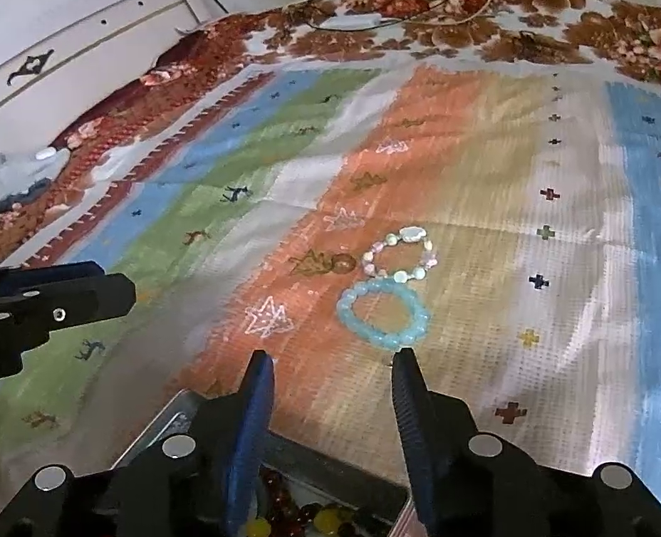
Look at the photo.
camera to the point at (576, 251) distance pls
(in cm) About 32 centimetres.
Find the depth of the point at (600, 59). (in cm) About 60 centimetres.
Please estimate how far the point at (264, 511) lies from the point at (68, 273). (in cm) About 17 centimetres.
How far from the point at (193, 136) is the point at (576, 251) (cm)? About 58 centimetres.
